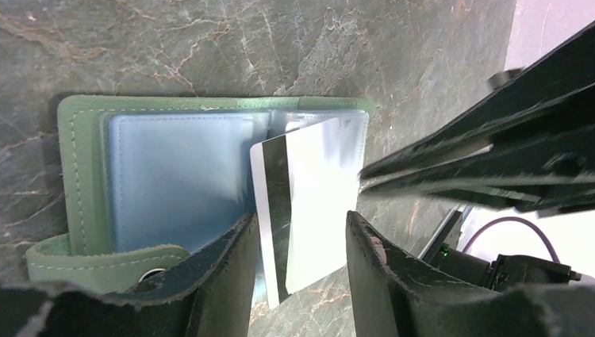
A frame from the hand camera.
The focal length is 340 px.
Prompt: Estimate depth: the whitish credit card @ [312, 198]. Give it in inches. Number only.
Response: 6.8

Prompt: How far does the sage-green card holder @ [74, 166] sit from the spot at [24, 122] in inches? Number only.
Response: 0.7

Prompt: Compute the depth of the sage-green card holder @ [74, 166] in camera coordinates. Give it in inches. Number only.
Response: 4.0

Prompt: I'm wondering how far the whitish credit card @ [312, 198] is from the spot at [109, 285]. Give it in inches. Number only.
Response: 3.7

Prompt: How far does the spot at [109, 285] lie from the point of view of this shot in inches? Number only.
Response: 4.3

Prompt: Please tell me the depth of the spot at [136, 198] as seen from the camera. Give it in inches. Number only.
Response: 4.5

